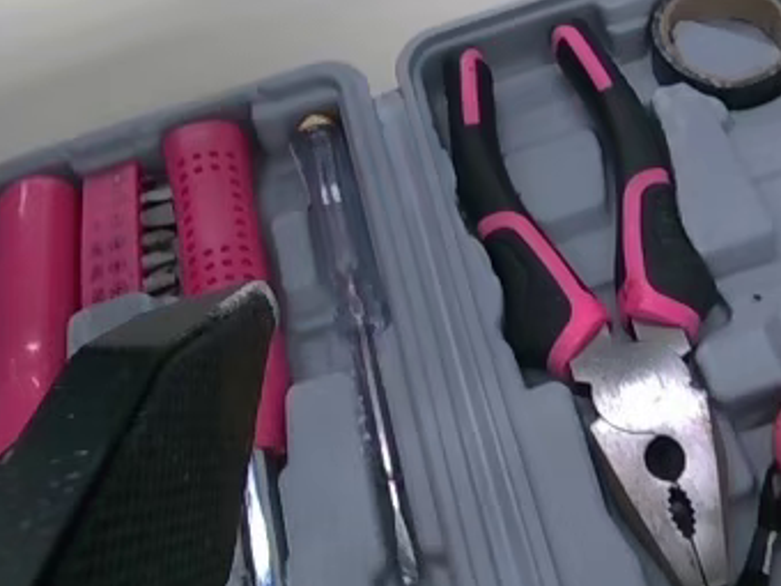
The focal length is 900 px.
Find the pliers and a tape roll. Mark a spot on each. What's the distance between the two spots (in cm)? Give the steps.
Pliers: pixel (648, 421), depth ~ 18.9 cm
Tape roll: pixel (722, 1), depth ~ 25.7 cm
Offset in the image plane ~ 11.2 cm
Depth offset = 25.7 - 18.9 = 6.8 cm
Total distance = sqrt(offset in the image plane**2 + depth offset**2) = sqrt(11.2**2 + 6.8**2) = 13.1 cm
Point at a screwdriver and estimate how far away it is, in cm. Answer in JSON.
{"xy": [338, 226], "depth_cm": 23.5}
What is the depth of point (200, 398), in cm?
7.8
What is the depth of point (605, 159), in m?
0.23
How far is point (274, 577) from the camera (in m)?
0.19
